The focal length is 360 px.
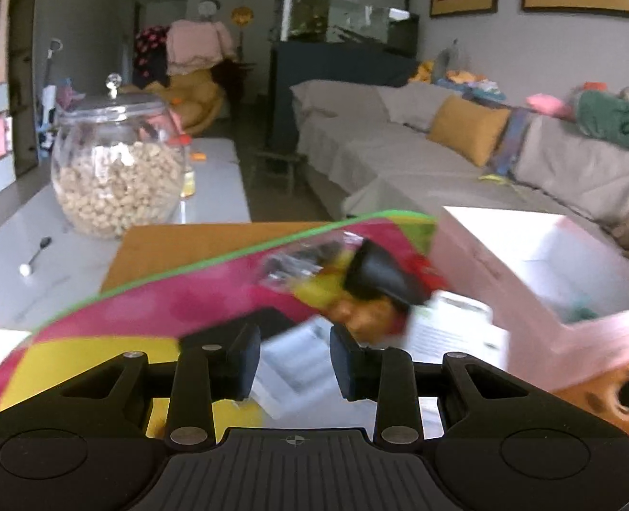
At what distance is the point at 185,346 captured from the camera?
22.7cm

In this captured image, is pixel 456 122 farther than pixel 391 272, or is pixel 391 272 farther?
pixel 456 122

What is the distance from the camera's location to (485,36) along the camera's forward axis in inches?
60.55

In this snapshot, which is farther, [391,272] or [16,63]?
[16,63]

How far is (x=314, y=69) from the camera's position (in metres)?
2.049

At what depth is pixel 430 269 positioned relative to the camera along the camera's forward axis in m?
0.356

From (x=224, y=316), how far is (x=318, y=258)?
103 millimetres

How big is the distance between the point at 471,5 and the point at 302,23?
1.140 m

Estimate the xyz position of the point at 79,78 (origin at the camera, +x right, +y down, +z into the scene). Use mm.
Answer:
(-2465, -1868, 2834)

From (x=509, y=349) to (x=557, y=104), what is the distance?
4.113ft

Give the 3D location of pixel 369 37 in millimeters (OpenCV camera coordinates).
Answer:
(418, -1575, 2239)

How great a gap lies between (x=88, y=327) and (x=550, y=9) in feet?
6.194

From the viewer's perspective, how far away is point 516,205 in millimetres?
851

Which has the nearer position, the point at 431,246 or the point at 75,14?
the point at 431,246

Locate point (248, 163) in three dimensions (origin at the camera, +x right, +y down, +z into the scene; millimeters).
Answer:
(-427, -600, 2270)

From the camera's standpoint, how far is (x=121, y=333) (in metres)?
0.233

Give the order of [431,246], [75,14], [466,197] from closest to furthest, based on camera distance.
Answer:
[431,246] → [466,197] → [75,14]

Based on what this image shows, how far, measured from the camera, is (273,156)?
1.981 m

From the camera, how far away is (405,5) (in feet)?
7.253

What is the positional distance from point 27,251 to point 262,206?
130.0 cm

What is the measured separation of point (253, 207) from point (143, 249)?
1.413 meters

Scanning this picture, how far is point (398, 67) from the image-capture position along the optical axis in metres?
2.162

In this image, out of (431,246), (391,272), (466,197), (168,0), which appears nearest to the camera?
(391,272)
